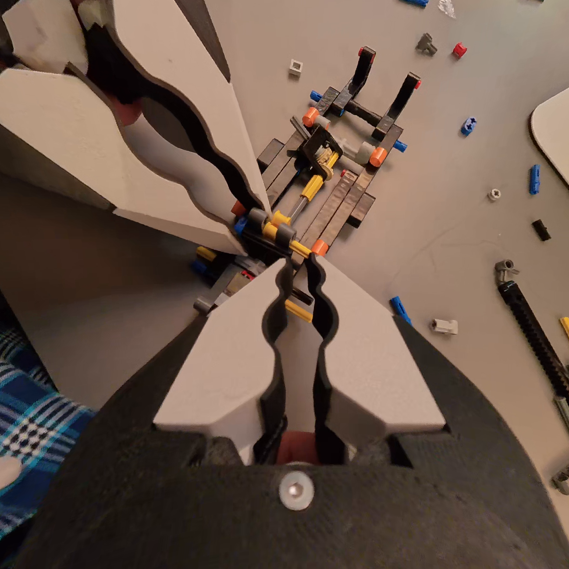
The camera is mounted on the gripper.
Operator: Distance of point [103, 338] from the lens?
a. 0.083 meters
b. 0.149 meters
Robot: b
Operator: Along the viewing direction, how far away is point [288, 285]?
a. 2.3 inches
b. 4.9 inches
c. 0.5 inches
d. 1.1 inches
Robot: b
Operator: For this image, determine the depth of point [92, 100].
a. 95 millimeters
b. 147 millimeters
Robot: a
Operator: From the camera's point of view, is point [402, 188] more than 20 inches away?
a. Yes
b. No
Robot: b
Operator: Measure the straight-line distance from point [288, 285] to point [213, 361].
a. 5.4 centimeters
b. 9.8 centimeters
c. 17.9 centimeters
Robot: a
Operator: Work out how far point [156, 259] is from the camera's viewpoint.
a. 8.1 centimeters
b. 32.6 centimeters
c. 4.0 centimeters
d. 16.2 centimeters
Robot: d
